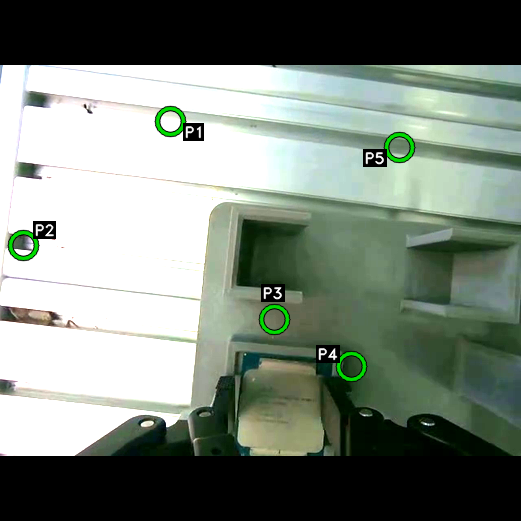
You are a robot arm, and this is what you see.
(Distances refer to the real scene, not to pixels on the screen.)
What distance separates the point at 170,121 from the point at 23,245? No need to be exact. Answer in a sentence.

That's roughly 4 inches.

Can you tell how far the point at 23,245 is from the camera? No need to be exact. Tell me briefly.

Roughly 7 inches from the viewpoint.

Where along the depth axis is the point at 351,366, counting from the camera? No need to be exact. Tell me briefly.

Close to 7 inches.

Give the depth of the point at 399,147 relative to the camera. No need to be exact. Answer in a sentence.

That's 7 inches.

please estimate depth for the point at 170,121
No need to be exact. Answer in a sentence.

It's 7 inches away.

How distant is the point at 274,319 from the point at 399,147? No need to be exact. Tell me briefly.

About 5 inches apart.

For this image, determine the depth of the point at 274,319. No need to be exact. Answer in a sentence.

That's 7 inches.

